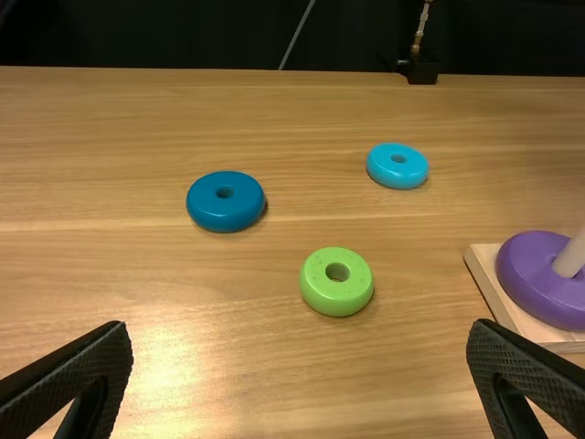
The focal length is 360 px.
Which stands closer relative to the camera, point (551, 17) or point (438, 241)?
point (438, 241)

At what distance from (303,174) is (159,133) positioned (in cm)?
17.8

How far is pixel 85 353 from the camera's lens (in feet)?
0.226

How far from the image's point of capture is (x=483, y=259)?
10.46 inches

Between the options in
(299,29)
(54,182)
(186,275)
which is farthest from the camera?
(299,29)

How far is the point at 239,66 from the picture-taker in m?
0.634

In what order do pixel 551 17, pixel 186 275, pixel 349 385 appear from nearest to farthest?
pixel 349 385 → pixel 186 275 → pixel 551 17

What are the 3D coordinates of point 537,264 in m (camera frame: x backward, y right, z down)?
(-0.238, 0.163, 0.032)

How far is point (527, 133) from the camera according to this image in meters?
0.463

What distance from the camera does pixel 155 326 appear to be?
23.1 centimetres

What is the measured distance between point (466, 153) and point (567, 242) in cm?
18.8

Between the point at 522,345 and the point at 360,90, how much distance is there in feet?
1.702

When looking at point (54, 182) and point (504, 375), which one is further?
point (54, 182)

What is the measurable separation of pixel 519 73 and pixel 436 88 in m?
0.305

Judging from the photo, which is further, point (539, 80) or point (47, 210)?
point (539, 80)

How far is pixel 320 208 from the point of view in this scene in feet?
1.079

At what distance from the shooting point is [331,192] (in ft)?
1.137

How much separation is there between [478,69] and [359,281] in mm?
672

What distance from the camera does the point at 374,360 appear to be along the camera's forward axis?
222 millimetres

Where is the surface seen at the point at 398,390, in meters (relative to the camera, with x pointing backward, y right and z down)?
(-0.209, 0.061, 0.102)

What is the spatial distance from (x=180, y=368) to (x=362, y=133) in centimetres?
33.1

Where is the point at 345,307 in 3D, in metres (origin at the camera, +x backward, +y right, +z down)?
(-0.234, 0.032, 0.059)

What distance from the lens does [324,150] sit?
0.404m
